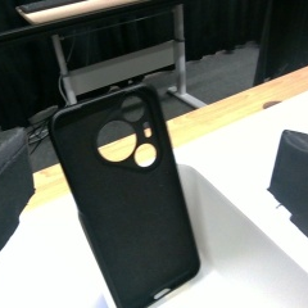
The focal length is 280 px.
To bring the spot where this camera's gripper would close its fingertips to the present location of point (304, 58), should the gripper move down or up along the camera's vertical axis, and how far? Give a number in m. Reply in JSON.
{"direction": "up", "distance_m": 0.470}

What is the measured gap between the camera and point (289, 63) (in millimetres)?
1459

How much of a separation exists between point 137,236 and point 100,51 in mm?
1868

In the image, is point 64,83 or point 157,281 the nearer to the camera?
point 157,281

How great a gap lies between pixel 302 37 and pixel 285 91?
1.032m

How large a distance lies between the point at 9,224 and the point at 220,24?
8.428 feet

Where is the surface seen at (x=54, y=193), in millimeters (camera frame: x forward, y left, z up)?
(371, 136, -53)

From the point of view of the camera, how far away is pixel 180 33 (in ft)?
5.555

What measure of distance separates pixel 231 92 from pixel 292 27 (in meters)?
0.586

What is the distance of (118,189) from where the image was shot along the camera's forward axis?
0.196m

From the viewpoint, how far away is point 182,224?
0.223 m

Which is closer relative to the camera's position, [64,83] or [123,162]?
[123,162]

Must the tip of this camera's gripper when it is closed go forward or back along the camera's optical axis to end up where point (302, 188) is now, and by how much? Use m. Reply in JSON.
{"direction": "back", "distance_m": 0.025}

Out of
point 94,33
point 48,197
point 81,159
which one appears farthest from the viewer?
point 94,33

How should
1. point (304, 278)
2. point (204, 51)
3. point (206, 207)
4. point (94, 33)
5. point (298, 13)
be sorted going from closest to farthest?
point (304, 278)
point (206, 207)
point (298, 13)
point (94, 33)
point (204, 51)

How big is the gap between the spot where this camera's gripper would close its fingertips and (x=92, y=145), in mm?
83

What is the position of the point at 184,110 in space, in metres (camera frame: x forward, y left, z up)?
(1.808, -0.188, 0.275)

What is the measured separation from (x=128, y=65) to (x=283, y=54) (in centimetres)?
85.0

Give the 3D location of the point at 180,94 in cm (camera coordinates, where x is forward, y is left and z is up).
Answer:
(193.1, -17.5, 40.9)

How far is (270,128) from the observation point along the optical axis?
420mm

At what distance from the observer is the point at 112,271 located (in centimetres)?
20.4

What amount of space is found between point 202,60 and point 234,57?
0.269 m

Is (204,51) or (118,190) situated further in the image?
(204,51)

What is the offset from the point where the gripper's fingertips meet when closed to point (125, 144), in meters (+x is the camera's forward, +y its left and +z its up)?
(0.341, 0.049, 0.018)

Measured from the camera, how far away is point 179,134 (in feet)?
1.510

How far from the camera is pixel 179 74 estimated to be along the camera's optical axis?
6.068 feet

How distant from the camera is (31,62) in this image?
5.863ft
